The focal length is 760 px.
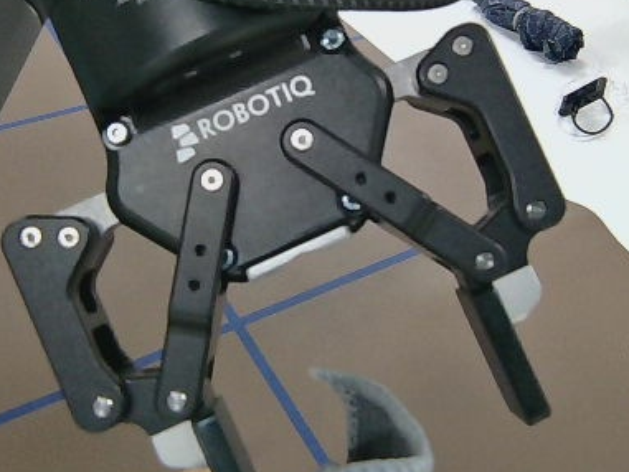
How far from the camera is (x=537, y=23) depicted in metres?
1.32

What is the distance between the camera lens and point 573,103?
1.19 m

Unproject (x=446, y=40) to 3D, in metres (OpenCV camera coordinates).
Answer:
(0.036, -0.054, 0.207)

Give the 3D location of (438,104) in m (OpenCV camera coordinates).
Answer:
(0.035, -0.037, 0.216)

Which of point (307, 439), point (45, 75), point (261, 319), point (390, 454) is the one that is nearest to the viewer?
point (390, 454)

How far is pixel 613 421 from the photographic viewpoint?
658 millimetres

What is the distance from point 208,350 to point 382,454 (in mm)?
52

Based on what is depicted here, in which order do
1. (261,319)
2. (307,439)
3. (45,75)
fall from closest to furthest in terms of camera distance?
(307,439)
(261,319)
(45,75)

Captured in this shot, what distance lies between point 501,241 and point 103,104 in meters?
0.11

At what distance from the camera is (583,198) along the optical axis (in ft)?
3.42

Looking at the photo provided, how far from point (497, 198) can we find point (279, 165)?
6.3 cm

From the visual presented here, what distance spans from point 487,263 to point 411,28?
48.10 inches

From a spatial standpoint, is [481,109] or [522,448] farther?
[522,448]

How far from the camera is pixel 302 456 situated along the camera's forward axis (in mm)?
624

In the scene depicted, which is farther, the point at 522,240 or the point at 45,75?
the point at 45,75

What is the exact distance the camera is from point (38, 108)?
96.9 cm

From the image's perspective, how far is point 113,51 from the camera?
194mm

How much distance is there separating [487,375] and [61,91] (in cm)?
65.6

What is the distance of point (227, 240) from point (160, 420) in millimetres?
49

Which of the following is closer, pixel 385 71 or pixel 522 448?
pixel 385 71

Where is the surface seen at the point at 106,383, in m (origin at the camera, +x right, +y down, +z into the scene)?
(-0.054, 0.038, 0.201)

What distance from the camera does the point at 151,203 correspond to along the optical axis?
204 millimetres

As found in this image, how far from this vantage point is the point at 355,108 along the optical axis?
0.676 feet
